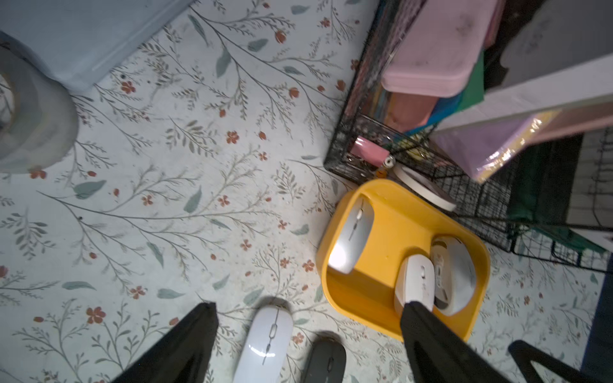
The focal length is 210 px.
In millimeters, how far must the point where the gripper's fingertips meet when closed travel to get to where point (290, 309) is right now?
236

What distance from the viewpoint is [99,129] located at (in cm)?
25.3

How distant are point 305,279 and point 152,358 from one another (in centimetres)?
26.1

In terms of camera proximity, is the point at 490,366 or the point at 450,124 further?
the point at 450,124

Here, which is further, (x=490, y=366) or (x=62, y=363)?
(x=62, y=363)

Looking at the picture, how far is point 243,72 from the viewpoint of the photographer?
0.292m

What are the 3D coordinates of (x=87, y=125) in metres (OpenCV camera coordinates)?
(-0.256, -0.071, 0.250)

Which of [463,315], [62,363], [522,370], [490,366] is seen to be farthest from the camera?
[463,315]

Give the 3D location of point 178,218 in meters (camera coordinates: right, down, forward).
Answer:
(-0.162, 0.033, 0.272)

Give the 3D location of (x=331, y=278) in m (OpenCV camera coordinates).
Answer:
(0.037, 0.117, 0.307)

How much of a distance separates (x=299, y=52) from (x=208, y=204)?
23.8cm

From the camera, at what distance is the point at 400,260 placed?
0.343 meters

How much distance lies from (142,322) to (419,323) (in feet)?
1.046

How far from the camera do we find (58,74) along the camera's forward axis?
223mm

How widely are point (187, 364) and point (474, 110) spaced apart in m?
0.305

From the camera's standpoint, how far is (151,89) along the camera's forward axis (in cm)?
26.6

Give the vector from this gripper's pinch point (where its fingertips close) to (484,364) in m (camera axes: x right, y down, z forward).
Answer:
(0.051, -0.004, -0.034)

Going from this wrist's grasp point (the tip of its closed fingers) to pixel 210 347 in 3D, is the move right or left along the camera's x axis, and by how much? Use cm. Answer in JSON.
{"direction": "left", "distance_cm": 4.1}

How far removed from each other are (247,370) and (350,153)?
0.970 ft

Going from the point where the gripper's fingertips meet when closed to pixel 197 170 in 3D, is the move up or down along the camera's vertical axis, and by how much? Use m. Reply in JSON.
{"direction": "up", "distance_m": 0.075}

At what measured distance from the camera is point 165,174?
0.269 m

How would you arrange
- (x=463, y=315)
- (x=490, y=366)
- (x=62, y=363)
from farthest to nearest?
(x=463, y=315) → (x=62, y=363) → (x=490, y=366)

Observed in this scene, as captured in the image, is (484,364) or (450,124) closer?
(484,364)

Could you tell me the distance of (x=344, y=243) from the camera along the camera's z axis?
0.958ft

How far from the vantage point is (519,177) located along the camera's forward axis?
27.2cm

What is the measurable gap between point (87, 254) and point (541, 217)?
0.499m

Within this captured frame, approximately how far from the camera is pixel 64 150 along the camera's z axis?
0.241 m
